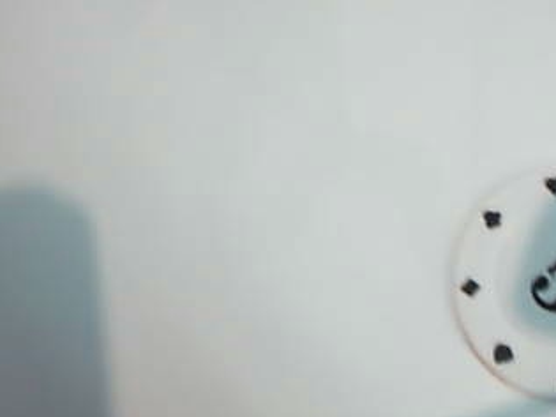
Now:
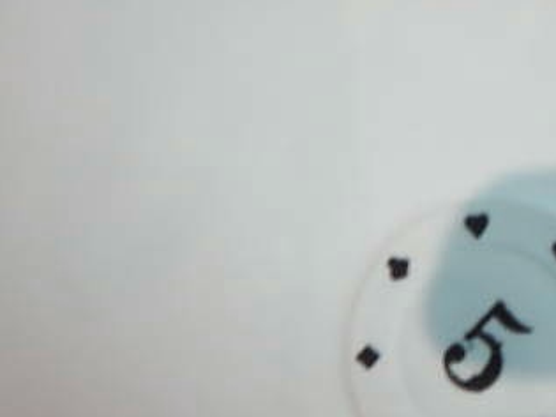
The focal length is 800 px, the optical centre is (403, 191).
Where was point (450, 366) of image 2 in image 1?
[537, 293]
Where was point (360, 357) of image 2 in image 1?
[464, 288]
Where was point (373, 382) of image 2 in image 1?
[474, 307]
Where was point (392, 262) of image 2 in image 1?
[488, 215]
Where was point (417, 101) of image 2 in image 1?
[505, 88]
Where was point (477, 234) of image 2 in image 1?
[555, 192]
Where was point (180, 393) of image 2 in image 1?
[315, 320]
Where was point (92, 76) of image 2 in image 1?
[227, 70]
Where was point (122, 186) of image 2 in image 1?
[257, 158]
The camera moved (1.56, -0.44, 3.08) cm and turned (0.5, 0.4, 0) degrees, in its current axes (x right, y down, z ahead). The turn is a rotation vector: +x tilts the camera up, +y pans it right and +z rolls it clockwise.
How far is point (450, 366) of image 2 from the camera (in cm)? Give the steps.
In image 1: (537, 293)
Lens distortion: small
Corrected for the turn = (537, 293) rotated by (-0.5, -0.4, 0) degrees = (531, 300)
Shift in x = 531 − 450 = 81 px
Pixels from centre = 531 − 403 = 128 px
Depth = (focal length × move right − pixels from centre × move ahead) / shift = (800 × 1.56 − 128 × 3.08) / 81 = (1248 − 394.24) / 81 = 853.76 / 81 = 10.5 cm
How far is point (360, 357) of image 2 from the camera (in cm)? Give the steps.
In image 1: (464, 288)
Lens distortion: small
Corrected for the turn = (464, 288) rotated by (-0.5, -0.4, 0) degrees = (458, 295)
Shift in x = 458 − 360 = 98 px
Pixels from centre = 458 − 403 = 55 px
Depth = (focal length × move right − pixels from centre × move ahead) / shift = (800 × 1.56 − 55 × 3.08) / 98 = (1248 − 169.4) / 98 = 1078.6 / 98 = 11.0 cm
